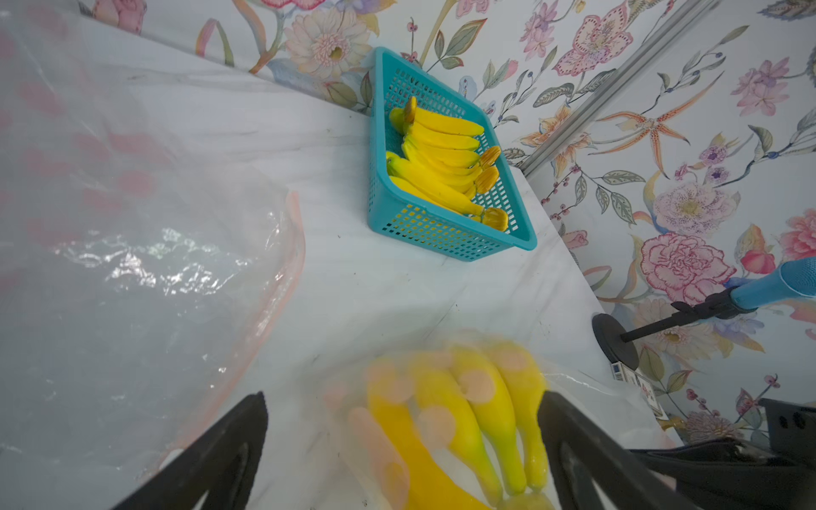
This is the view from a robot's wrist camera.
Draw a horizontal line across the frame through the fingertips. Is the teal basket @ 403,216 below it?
no
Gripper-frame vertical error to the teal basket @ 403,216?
4.0 cm down
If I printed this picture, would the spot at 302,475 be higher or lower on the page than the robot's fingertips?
lower
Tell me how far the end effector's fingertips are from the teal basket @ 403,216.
27.5 cm
